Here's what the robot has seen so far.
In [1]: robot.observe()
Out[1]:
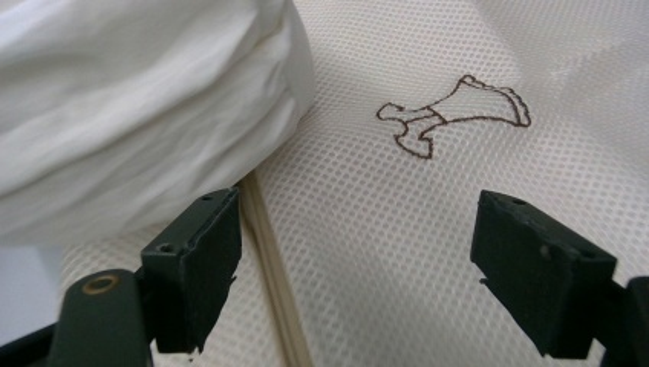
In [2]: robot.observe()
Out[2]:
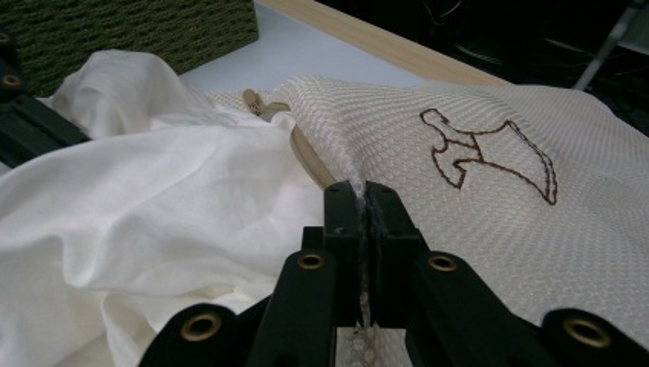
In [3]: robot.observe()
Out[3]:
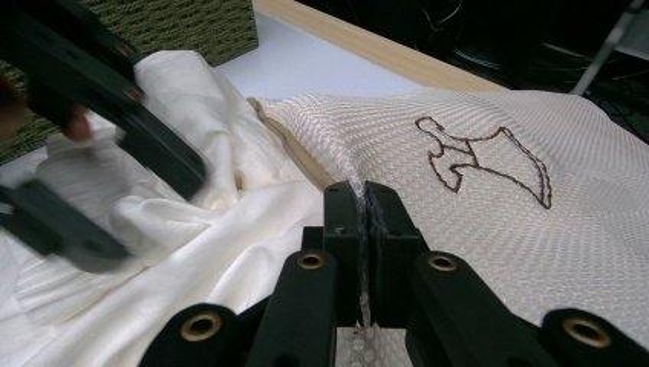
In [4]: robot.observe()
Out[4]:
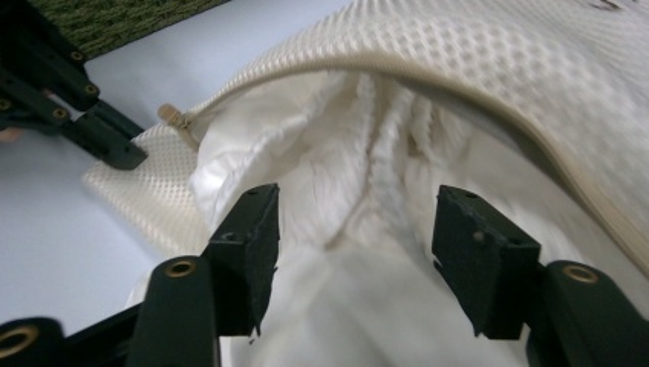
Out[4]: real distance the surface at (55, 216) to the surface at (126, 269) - 68 mm.
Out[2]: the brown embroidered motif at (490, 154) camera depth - 243 mm.
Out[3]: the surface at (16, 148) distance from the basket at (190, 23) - 216 mm.
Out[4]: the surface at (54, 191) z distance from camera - 223 mm.
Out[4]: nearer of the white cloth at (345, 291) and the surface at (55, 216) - The white cloth at (345, 291).
